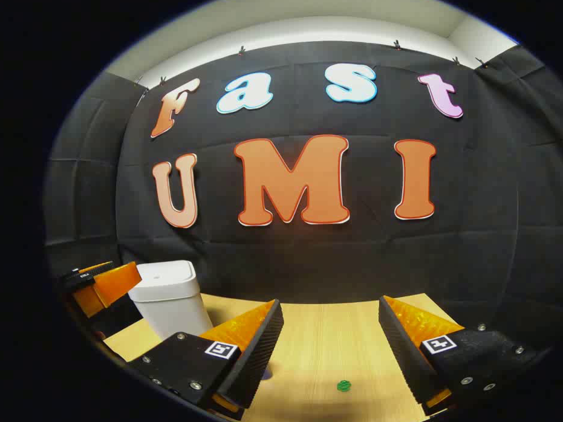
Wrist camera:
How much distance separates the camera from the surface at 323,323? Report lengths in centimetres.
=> 46.3 centimetres
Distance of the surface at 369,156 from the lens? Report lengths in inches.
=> 18.3 inches
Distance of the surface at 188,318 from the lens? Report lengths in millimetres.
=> 322 millimetres
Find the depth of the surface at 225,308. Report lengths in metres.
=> 0.604 metres
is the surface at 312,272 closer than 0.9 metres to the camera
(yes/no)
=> yes
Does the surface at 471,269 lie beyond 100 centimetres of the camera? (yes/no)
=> no
